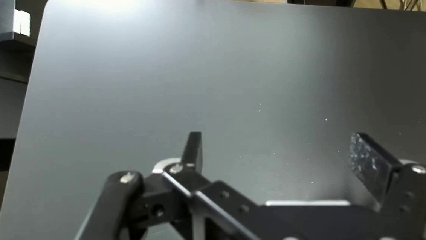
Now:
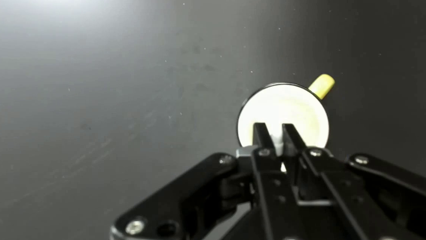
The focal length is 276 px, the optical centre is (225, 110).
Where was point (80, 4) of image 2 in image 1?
[168, 90]
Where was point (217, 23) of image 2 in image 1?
[287, 134]
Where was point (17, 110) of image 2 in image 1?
[109, 169]
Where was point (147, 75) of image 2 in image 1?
[223, 165]
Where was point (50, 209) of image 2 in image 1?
out of view
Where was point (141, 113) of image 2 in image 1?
hidden
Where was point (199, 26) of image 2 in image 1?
[271, 134]
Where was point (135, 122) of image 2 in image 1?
hidden
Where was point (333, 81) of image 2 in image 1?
hidden
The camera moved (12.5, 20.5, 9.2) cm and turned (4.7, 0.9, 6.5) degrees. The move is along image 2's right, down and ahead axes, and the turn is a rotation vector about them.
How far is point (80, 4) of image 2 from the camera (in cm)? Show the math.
In image 1: (168, 90)
Lens distortion: small
With the camera's turn undone = (168, 90) rotated by (-4.7, -0.9, -6.5) degrees = (163, 119)
Parallax in y = 119 − 4 = 115 px
Pixels from centre = 119 − 110 = 9 px
Depth = (focal length × move down − pixels from centre × move ahead) ÷ parallax = (276 × 20.5 − 9 × 9.2) ÷ 115 = (5658 − 82.8) ÷ 115 = 5575.2 ÷ 115 = 48.5 cm
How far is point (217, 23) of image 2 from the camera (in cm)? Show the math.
In image 1: (287, 134)
Lens distortion: small
With the camera's turn undone = (287, 134) rotated by (-4.7, -0.9, -6.5) degrees = (287, 150)
Parallax in y = 150 − 23 = 127 px
Pixels from centre = 150 − 110 = 40 px
Depth = (focal length × move down − pixels from centre × move ahead) ÷ parallax = (276 × 20.5 − 40 × 9.2) ÷ 127 = (5658 − 368) ÷ 127 = 5290 ÷ 127 = 41.7 cm
